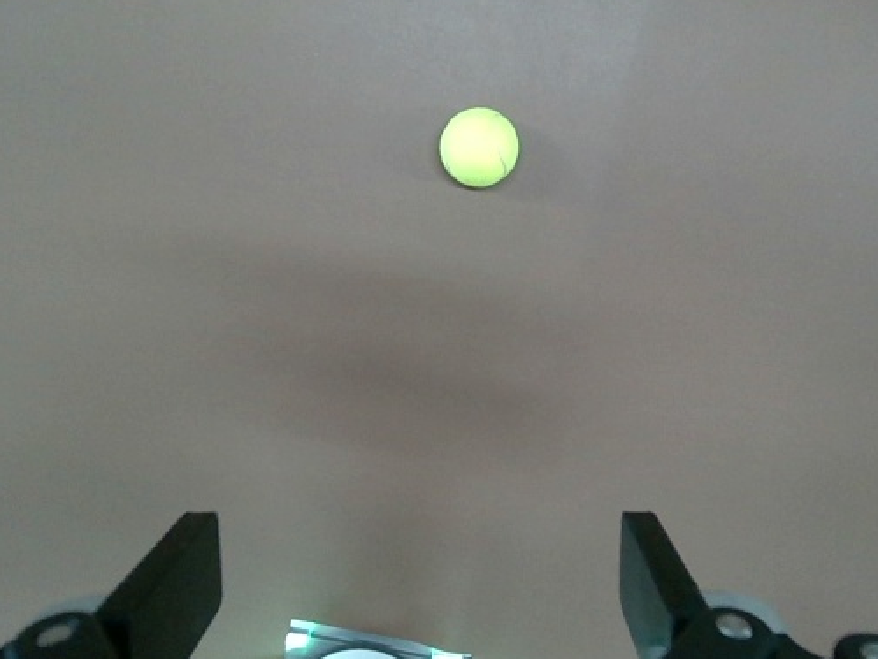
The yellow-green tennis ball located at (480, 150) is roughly 7 centimetres across.
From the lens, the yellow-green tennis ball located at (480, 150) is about 56 centimetres away.
